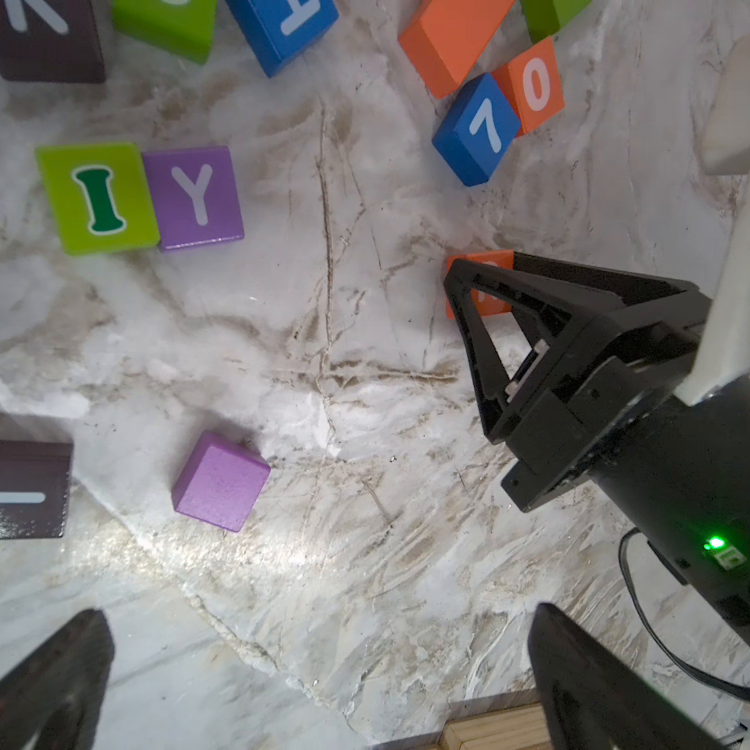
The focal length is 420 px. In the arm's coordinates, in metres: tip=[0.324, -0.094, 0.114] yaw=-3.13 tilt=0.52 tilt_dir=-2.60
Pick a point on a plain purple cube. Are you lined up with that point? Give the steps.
Plain purple cube: at (220, 482)
Spot straight below the gripper: (227, 478)
Offset right in the image ≈ -0.003 m
Offset up in the image ≈ -0.001 m
Image right, in the arm's axes = (cos(yaw), sin(yaw)) = (cos(-3.13), sin(-3.13)) = (-1.000, -0.012)
Image up, in the arm's axes = (-sin(yaw), cos(yaw)) = (0.012, -1.000)
Move = offset right · image right + offset up · image up = -0.003 · (-1.000, -0.012) + (-0.001) · (0.012, -1.000) = (0.003, 0.001) m
New position = tip + move = (0.324, -0.094) + (0.003, 0.001) = (0.327, -0.093) m
Length of the move = √(0.003² + 0.001²) = 0.003 m
Lined up (within 0.02 m)? 0.003 < 0.02, so yes
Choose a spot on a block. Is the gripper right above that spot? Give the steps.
Block: at (95, 180)
Spot straight below the gripper: (227, 478)
Offset right in the image ≈ -0.037 m
Offset up in the image ≈ 0.100 m
Image right, in the arm's axes = (cos(yaw), sin(yaw)) = (cos(-3.13), sin(-3.13)) = (-1.000, -0.012)
Image up, in the arm's axes = (-sin(yaw), cos(yaw)) = (0.012, -1.000)
Move = offset right · image right + offset up · image up = -0.037 · (-1.000, -0.012) + 0.100 · (0.012, -1.000) = (0.038, -0.100) m
New position = tip + move = (0.324, -0.094) + (0.038, -0.100) = (0.362, -0.194) m
Length of the move = √(0.038² + (-0.100)²) = 0.107 m
Lined up (within 0.02 m)? 0.107 ≥ 0.02, so no
